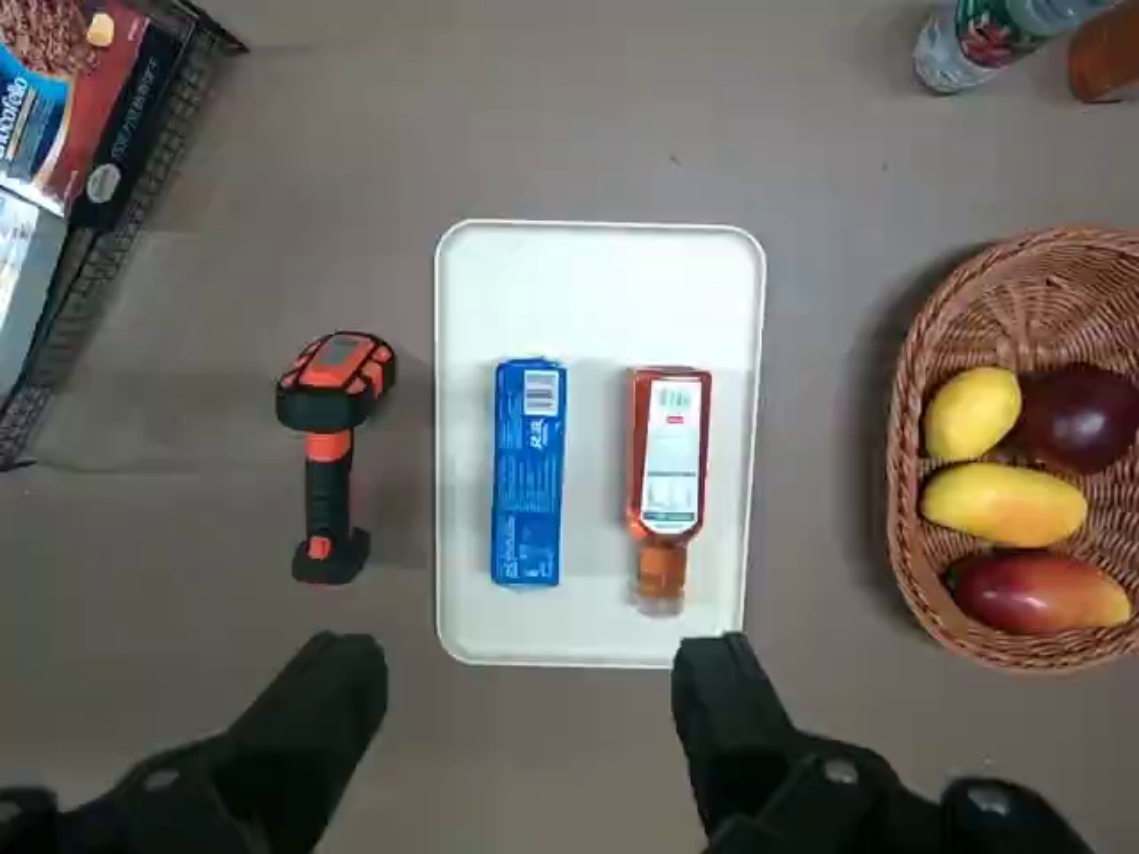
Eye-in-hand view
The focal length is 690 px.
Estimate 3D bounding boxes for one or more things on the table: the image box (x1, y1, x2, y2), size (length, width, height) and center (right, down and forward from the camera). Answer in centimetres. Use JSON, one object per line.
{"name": "orange black barcode scanner", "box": [276, 331, 397, 585], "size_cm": [18.8, 6.6, 9.2], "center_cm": [-18.0, 2.1, 54.3]}

